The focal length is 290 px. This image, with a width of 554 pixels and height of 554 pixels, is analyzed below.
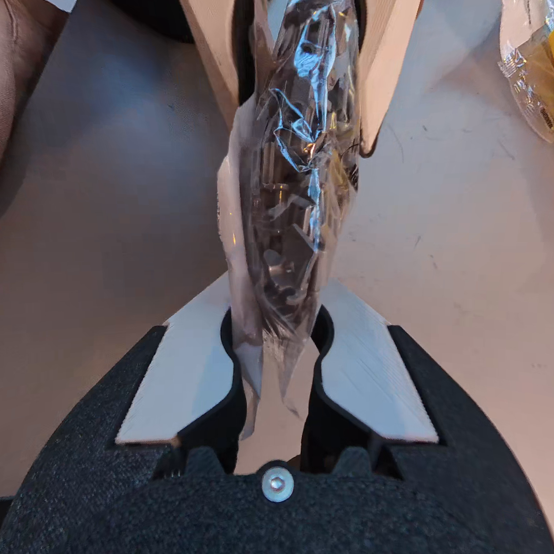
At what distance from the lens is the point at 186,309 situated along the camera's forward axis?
101 millimetres

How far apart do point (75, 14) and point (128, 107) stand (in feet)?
0.25

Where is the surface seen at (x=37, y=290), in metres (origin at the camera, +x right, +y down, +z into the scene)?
(-0.131, 0.009, 0.164)

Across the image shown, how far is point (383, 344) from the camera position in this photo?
85mm

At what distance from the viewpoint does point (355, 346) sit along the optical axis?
0.09 metres

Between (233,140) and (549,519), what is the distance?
28.5 centimetres

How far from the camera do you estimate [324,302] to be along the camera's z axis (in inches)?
4.10

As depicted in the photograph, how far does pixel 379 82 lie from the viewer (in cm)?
10.1

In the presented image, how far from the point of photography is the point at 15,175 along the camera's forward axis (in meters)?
0.18

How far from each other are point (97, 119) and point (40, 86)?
0.127ft

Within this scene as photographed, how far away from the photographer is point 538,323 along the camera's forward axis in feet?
0.69

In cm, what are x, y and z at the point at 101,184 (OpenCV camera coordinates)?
(-10.6, -5.5, 18.5)

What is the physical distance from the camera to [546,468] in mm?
185

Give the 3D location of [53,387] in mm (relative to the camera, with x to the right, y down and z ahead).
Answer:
(-117, 59, 153)

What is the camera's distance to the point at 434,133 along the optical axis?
0.24m
